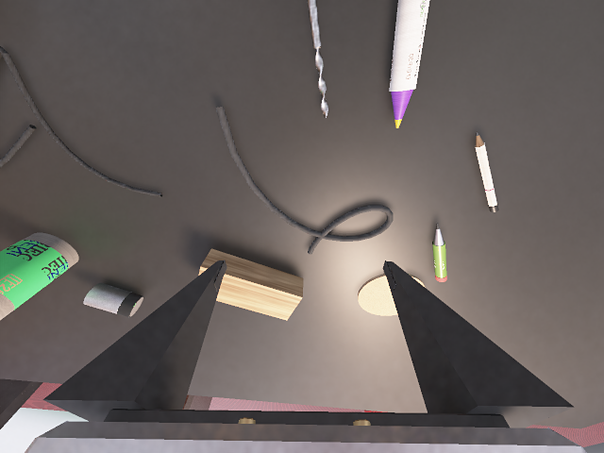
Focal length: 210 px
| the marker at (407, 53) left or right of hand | Right. |
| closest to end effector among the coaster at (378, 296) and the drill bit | The drill bit. |
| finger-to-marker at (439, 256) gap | 189 mm. |
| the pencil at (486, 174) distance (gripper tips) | 191 mm. |
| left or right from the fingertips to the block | Left. |
